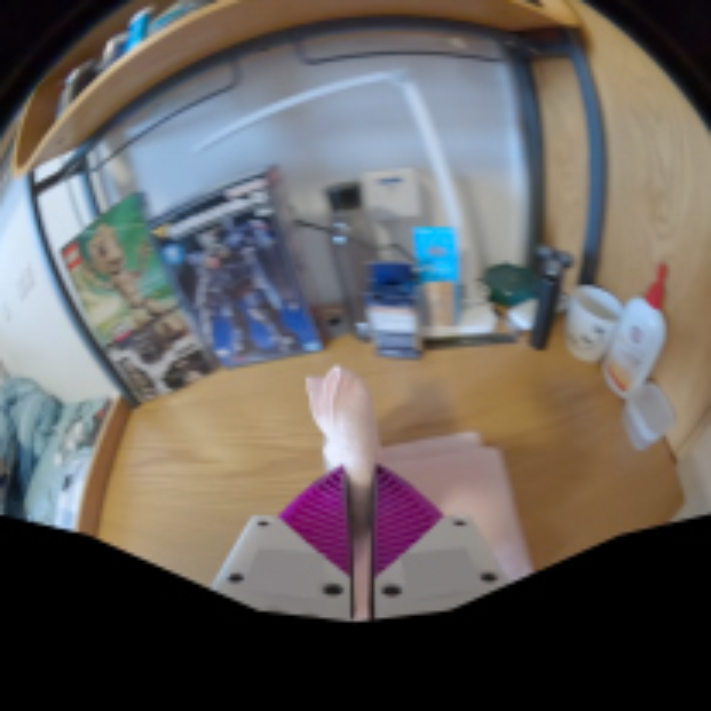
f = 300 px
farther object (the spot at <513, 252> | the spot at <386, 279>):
spot at <513, 252>
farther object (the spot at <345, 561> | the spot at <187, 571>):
spot at <187, 571>
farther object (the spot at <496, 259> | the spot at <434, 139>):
spot at <496, 259>
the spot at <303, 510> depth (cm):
11
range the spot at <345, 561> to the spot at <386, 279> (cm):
38
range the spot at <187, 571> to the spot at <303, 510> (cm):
33
